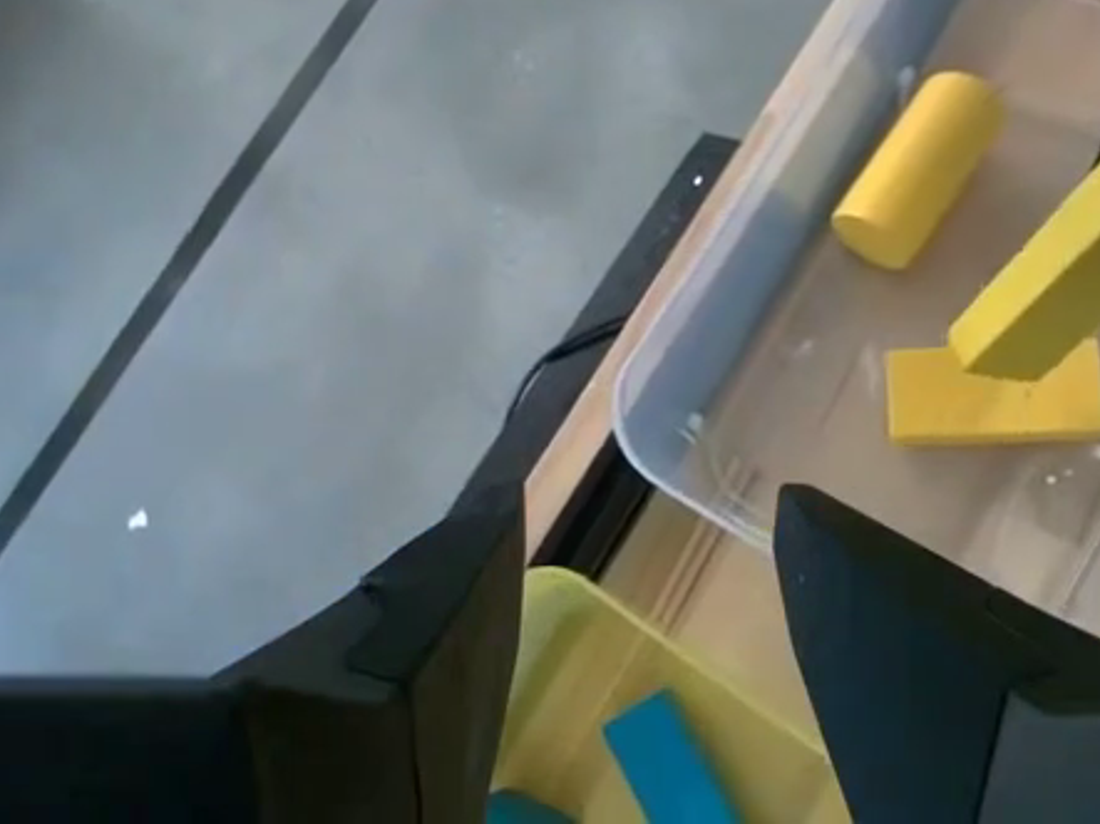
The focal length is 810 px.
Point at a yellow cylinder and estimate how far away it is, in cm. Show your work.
Location: (915, 165)
Opposite edges: (883, 141), (958, 194)
Span in the image = √((958 - 883)² + (194 - 141)²) = 92 px
True span ≈ 3.1 cm
Distance = focal length · true span / span in the image = 810 · 3.1 / 92 = 27.3 cm
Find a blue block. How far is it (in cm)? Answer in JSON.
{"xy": [659, 750], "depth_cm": 24.5}
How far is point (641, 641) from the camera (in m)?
0.272
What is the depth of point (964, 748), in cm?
6.5
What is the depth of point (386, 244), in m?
1.465
